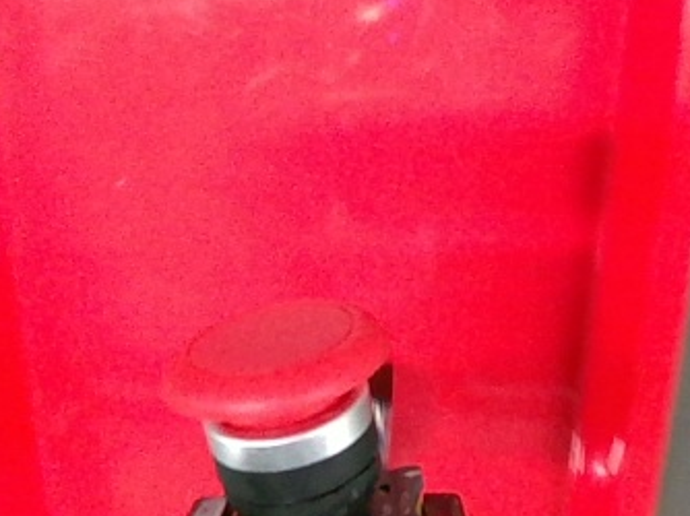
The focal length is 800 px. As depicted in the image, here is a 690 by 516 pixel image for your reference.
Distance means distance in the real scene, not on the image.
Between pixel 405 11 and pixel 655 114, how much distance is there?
0.086 m

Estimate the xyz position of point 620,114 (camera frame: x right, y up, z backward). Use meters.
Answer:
(0.092, 0.048, -0.264)

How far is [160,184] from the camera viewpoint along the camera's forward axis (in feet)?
0.945

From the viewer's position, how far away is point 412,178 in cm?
28.0

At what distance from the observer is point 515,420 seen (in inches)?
12.12

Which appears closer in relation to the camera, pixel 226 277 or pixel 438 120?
pixel 438 120

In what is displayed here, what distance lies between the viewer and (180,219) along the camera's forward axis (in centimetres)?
29.1

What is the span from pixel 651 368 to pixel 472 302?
67 millimetres

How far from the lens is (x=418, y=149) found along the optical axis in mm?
276

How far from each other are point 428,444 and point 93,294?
0.141 meters

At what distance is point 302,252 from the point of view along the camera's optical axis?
29.2 cm

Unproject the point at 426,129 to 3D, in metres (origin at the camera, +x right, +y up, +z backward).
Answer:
(0.028, 0.044, -0.274)

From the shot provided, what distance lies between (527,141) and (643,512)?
0.462 feet

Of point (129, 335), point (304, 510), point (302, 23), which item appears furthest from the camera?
point (129, 335)

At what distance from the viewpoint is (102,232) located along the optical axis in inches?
11.62

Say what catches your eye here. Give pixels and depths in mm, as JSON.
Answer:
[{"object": "red-capped button", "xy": [279, 368], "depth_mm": 130}]

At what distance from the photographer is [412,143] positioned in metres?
0.276

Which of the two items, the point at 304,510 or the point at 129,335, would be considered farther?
the point at 129,335
